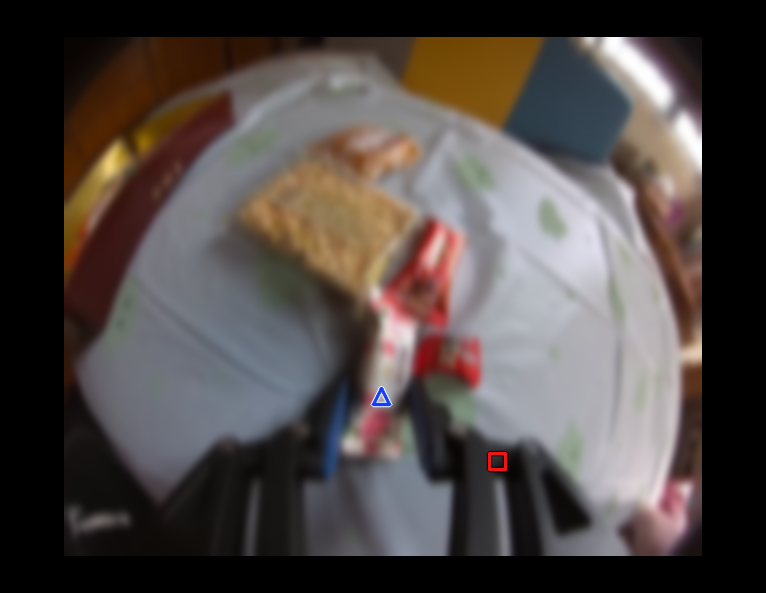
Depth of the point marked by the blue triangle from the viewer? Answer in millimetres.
108 mm
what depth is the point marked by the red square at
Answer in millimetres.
64 mm
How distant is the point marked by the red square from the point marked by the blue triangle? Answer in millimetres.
59 mm
